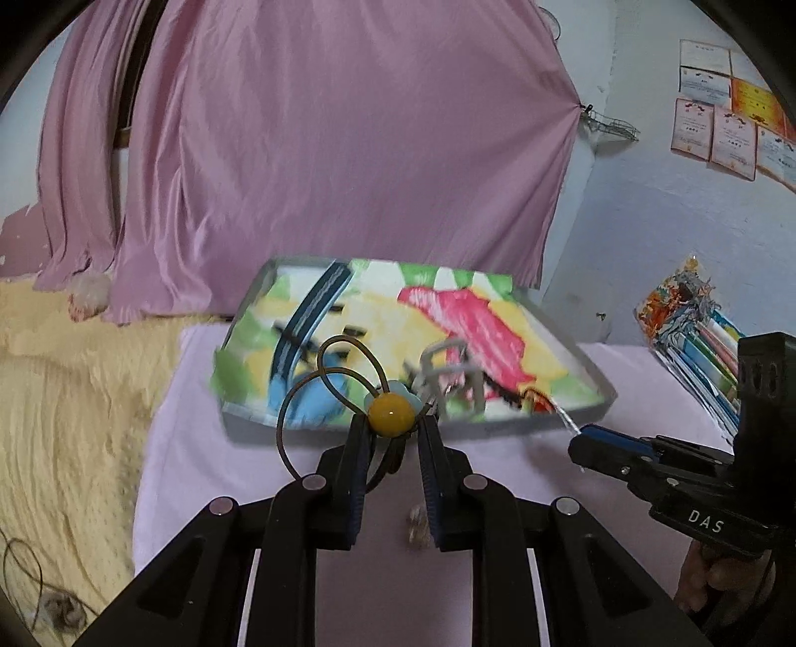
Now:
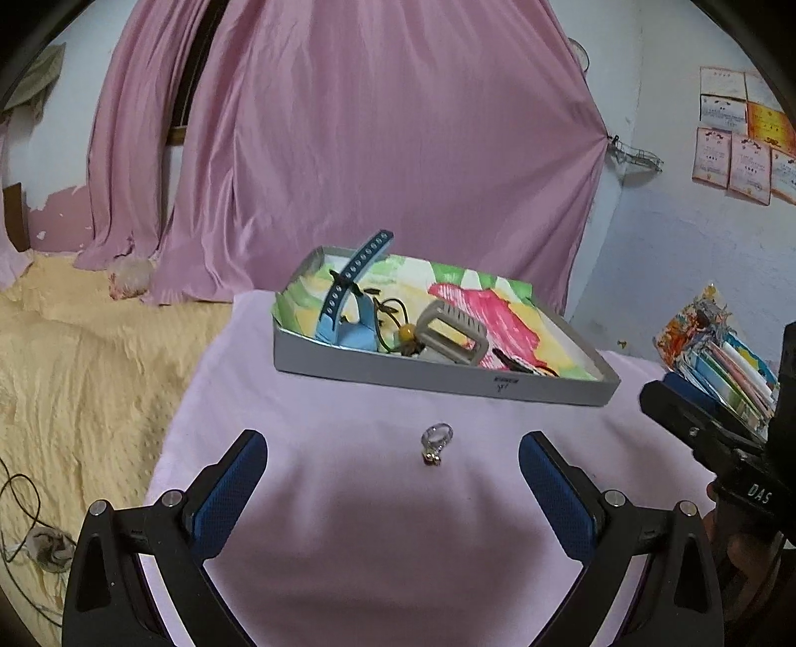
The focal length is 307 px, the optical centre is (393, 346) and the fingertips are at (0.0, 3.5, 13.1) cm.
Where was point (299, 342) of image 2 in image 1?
[247, 421]
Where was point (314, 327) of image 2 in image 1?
[266, 383]
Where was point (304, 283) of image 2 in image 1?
[254, 312]
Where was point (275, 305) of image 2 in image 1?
[215, 373]
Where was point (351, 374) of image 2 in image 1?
[313, 444]
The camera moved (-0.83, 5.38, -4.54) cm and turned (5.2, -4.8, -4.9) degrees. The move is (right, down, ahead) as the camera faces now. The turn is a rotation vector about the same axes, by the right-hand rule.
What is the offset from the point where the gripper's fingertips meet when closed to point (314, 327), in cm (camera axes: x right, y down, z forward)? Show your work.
In image 1: (266, 383)
Lens distortion: small
With the camera's turn undone = (266, 383) rotated by (-5.2, 4.8, 4.9) degrees = (290, 400)
Disparity in y = 400 - 327 = 73 px
Pixels from centre = 400 - 346 = 54 px
Depth = (focal length × move down - pixels from centre × move ahead) / disparity = (307 × 5.38 - 54 × (-4.54)) / 73 = (1651.66 - (-245.16)) / 73 = 1896.82 / 73 = 26.0 cm
Right of the camera ≈ -6.9 cm
Down from the camera ≈ -1.7 cm
From the fingertips = (right, down, depth) - fingertips = (-6.9, -1.7, 26.0) - (0.0, 3.5, 13.1) = (-6.9, -5.2, 12.9) cm
Between the fingers? no
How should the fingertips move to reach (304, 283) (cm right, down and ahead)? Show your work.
In image 1: (254, 312)
Lens distortion: small
With the camera's turn undone = (254, 312) rotated by (-5.2, 4.8, 4.9) degrees = (287, 330)
Disparity in y = 330 - 283 = 47 px
Pixels from centre = 330 - 346 = -16 px
Depth = (focal length × move down - pixels from centre × move ahead) / disparity = (307 × 5.38 - (-16) × (-4.54)) / 47 = (1651.66 - 72.64) / 47 = 1579.02 / 47 = 33.6 cm
Right of the camera ≈ -10.3 cm
Down from the camera ≈ -7.3 cm
From the fingertips = (right, down, depth) - fingertips = (-10.3, -7.3, 33.6) - (0.0, 3.5, 13.1) = (-10.3, -10.8, 20.5) cm
Between the fingers? no
